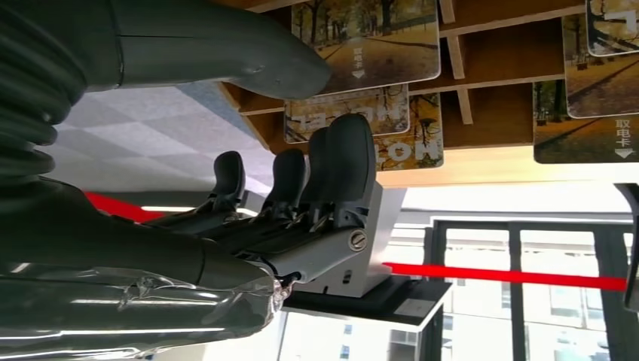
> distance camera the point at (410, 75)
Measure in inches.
4.8 in
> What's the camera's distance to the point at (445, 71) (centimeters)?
13.9 cm
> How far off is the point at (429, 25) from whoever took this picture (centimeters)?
11.9 cm
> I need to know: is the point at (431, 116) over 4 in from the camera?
Yes
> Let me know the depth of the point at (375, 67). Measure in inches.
5.0 in
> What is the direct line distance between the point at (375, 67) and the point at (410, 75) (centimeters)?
1.4 cm
